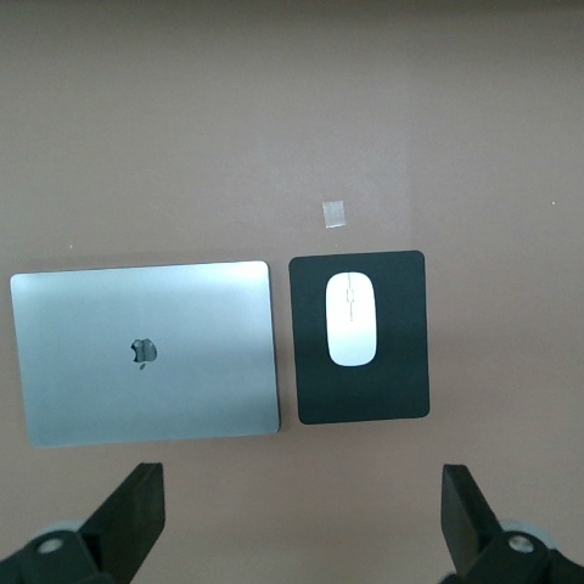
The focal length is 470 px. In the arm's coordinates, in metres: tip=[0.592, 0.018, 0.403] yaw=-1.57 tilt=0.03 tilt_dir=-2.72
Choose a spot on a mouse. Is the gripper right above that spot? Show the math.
Mouse: at (352, 341)
Going straight down, the gripper lands at: (321, 309)
Gap right in the image ≈ 0.037 m
Gap up in the image ≈ -0.040 m
Image right, in the arm's axes = (cos(yaw), sin(yaw)) = (cos(-1.57), sin(-1.57)) = (0.001, -1.000)
Image up, in the arm's axes = (-sin(yaw), cos(yaw)) = (1.000, 0.001)
Move = gap right × image right + gap up × image up = 0.037 × (0.001, -1.000) + (-0.040) × (1.000, 0.001) = (-0.040, -0.037) m
Target = tip + move = (0.592, 0.018) + (-0.040, -0.037) = (0.552, -0.019) m
Distance to move = √((-0.040)² + (-0.037)²) = 0.054 m
Lined up (within 0.02 m)? 0.054 ≥ 0.02, so no
